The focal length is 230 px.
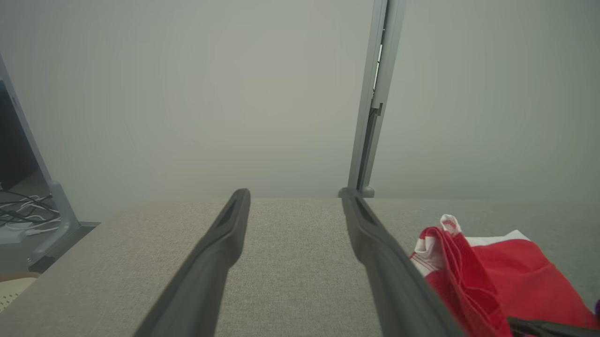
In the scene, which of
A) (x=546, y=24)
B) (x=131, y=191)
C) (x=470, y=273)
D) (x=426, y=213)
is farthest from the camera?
(x=131, y=191)

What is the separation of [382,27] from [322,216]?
0.51 metres

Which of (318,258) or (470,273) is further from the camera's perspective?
(318,258)

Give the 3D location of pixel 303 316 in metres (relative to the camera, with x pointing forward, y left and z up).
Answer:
(0.219, -0.002, -0.135)

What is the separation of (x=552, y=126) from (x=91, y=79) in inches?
52.06

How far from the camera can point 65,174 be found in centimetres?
71.4

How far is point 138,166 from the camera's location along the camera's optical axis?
70.4cm

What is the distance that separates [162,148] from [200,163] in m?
0.12

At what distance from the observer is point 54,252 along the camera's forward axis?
72.6cm

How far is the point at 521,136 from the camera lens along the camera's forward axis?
66.5 centimetres

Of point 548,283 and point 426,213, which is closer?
point 548,283

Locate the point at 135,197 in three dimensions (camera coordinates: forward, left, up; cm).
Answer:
(75.1, 55.0, -7.0)

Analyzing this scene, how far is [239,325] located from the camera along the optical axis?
209 mm

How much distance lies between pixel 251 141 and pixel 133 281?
47.9 centimetres

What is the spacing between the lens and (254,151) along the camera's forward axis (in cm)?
68.5

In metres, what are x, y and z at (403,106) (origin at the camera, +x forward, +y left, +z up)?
(0.641, -0.288, 0.200)

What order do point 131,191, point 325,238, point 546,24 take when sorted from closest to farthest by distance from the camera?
point 325,238
point 546,24
point 131,191

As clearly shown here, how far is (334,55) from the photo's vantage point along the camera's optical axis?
57.9 centimetres

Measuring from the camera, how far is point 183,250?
297 mm

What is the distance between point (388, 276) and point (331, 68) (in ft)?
2.01

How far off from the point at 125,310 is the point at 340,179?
0.60 meters

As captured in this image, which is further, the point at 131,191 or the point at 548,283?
the point at 131,191

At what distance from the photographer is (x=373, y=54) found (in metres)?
0.58
